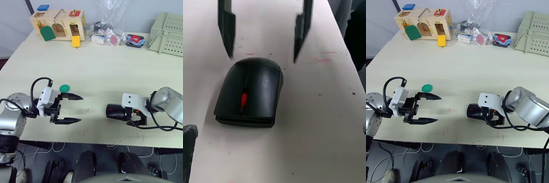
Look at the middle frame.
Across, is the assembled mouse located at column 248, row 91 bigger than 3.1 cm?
Yes.
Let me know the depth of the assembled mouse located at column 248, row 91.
240 mm.
